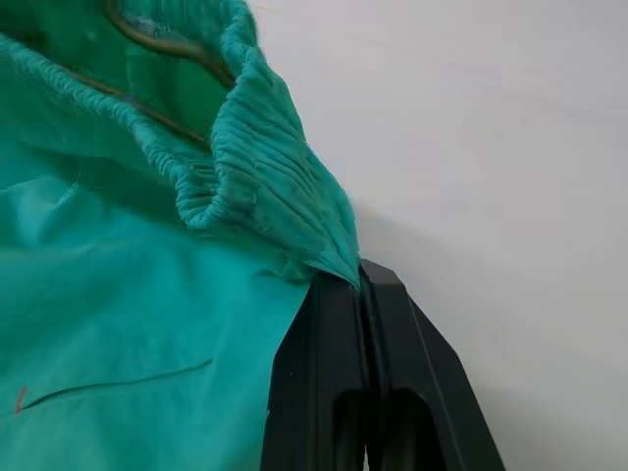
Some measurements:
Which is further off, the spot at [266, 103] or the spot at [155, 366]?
The spot at [155, 366] sits farther back.
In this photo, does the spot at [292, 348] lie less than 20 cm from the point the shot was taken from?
yes
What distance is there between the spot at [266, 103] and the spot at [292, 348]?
Just about 4.7 cm.
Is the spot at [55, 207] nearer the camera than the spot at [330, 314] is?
no
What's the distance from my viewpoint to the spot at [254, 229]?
The camera is 7.6 cm from the spot at [254, 229].
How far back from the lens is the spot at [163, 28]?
That's 9.6 cm.
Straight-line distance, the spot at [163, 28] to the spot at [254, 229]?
About 6.0 cm.
